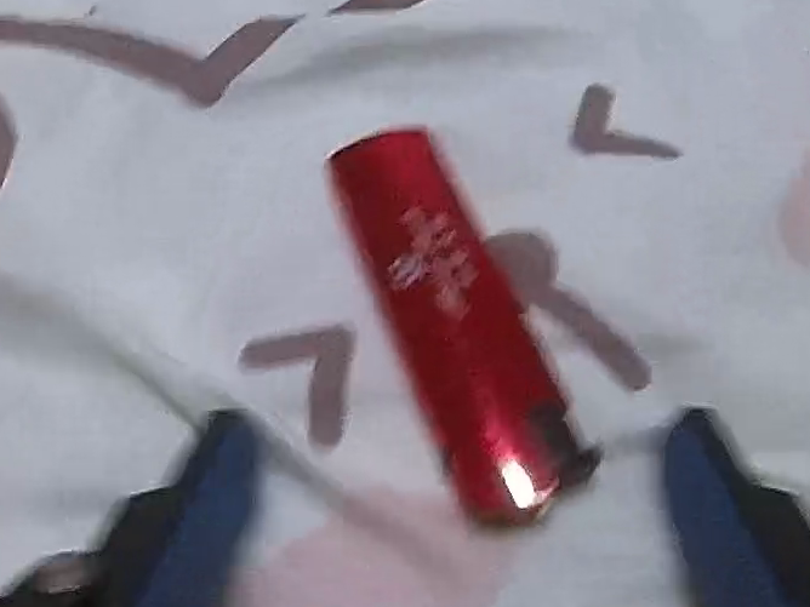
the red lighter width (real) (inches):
0.9
